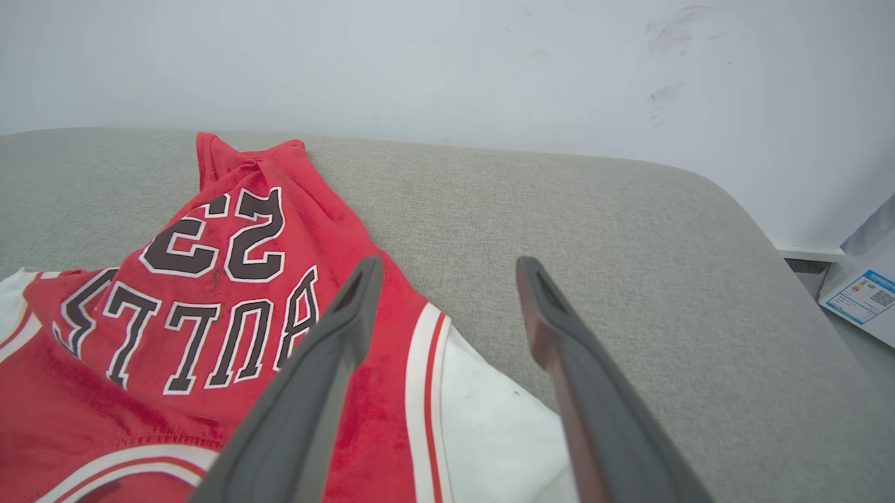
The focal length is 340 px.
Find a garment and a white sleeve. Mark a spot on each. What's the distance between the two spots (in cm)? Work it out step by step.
Garment: pixel (147, 343), depth ≈ 19.0 cm
White sleeve: pixel (501, 430), depth ≈ 17.3 cm
Gap in the image plane ≈ 20.4 cm
Depth gap = 19.0 − 17.3 = 1.7 cm
Straight-line distance = √(gap in the image plane² + depth gap²) = √(20.4² + 1.7²) = 20.5 cm
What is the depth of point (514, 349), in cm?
22.7
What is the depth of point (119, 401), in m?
0.186
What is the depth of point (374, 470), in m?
0.170
